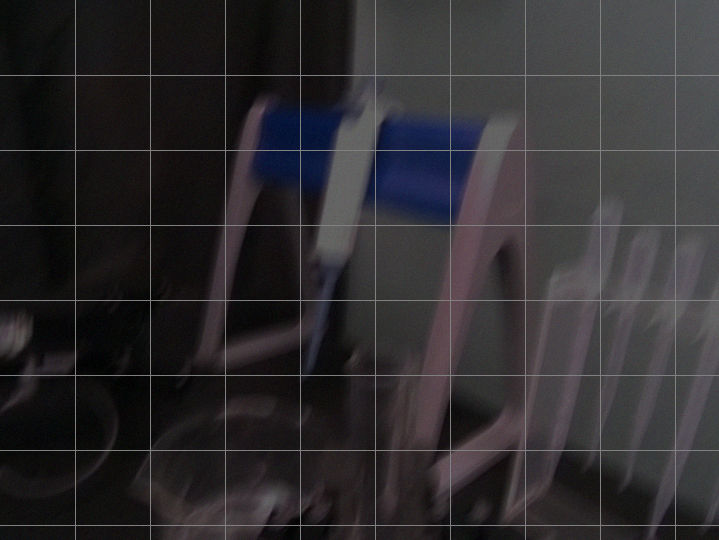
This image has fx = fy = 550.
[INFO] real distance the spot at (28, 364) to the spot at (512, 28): 69.7 centimeters
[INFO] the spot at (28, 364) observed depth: 35.7 centimeters
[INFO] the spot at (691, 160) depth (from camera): 63.7 centimeters
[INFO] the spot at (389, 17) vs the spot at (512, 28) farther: the spot at (389, 17)
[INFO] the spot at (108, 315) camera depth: 40.8 centimeters
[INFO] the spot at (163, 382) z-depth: 38.7 centimeters
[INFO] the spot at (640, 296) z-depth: 32.5 centimeters
